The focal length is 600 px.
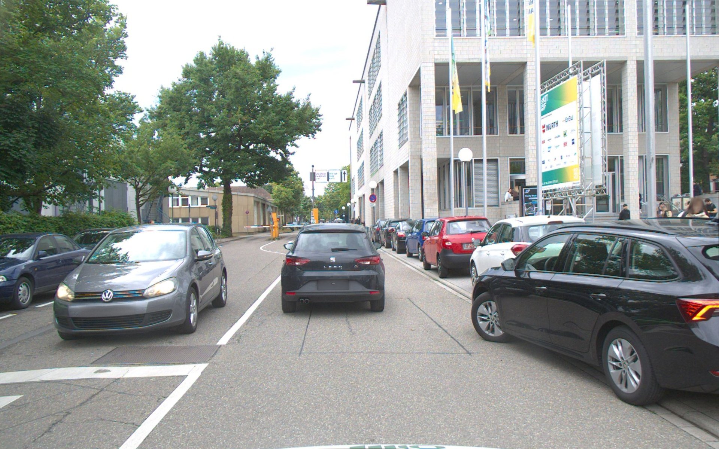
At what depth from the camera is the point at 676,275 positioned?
4.73 metres

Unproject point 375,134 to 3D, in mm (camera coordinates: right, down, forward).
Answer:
(966, -8309, 60901)

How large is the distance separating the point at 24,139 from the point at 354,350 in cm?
1598

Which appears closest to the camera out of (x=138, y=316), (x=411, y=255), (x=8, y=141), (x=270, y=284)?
(x=138, y=316)

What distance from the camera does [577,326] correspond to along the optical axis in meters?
5.92

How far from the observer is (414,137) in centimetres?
3673

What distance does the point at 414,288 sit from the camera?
1320 centimetres

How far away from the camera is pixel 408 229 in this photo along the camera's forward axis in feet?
75.7

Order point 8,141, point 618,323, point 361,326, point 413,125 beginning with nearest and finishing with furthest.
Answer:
point 618,323 → point 361,326 → point 8,141 → point 413,125

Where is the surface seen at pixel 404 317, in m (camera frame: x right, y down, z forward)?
(0.60, 1.41, 9.26)

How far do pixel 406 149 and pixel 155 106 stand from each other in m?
31.4

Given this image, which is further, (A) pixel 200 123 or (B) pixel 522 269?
(A) pixel 200 123

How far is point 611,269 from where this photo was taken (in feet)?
17.6

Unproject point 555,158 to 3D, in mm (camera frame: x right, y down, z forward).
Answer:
(5950, -1846, 18895)

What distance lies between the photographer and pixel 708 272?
455 cm

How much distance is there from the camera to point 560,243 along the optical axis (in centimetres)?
650

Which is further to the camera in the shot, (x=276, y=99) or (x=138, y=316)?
(x=276, y=99)

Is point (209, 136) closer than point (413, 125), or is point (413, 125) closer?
point (413, 125)

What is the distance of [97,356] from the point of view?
6.91m

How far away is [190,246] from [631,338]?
20.2 feet

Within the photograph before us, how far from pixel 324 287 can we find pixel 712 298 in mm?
5770

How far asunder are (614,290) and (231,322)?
219 inches

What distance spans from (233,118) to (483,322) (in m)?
48.7
